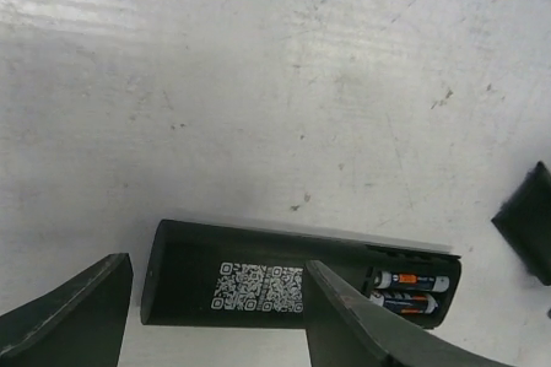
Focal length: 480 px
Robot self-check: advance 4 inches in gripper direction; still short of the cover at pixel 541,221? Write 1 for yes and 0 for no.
0
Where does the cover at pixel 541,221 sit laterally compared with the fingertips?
Right 16.4 centimetres
